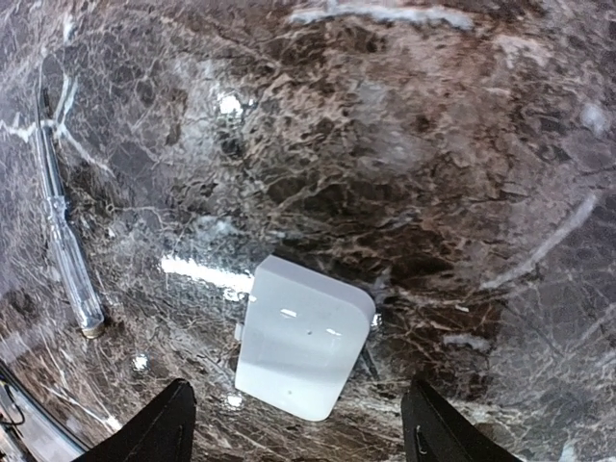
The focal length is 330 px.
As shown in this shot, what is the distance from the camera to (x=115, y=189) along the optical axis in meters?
0.12

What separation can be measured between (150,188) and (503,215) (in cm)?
11.3

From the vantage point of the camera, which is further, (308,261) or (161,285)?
(161,285)

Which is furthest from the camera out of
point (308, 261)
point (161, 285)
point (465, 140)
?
point (161, 285)

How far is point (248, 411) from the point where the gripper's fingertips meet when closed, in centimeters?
5.0

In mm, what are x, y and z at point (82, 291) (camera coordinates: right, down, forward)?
(-106, 29, 137)

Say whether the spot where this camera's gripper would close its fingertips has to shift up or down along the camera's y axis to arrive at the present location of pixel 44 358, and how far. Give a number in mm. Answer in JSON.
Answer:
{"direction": "down", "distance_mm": 63}

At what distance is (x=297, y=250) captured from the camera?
0.10m

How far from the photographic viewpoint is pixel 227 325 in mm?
117

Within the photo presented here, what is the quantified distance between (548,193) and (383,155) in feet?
0.15

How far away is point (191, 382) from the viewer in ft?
0.45

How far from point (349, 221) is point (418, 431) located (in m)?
0.07

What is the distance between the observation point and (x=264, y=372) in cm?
10.2

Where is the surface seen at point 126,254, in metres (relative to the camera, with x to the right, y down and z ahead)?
(-0.073, 0.010, 0.126)

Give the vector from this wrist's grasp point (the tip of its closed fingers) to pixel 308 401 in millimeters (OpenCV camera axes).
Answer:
(3, 5, 8)

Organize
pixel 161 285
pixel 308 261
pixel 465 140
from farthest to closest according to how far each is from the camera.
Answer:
pixel 161 285, pixel 308 261, pixel 465 140

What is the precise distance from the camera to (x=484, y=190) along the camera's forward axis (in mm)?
73

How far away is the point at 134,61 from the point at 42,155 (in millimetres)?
77

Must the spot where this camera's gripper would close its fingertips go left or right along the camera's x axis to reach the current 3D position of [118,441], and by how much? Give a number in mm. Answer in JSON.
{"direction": "left", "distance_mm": 41}

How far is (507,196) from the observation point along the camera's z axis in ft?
0.23

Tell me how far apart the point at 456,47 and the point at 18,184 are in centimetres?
23.1

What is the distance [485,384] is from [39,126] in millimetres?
218

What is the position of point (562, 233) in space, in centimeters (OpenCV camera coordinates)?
(7.0, 0.0, 6.8)

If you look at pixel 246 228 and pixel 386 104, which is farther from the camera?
pixel 246 228

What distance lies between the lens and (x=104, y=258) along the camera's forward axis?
13.4 centimetres

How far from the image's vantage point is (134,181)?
0.369 ft
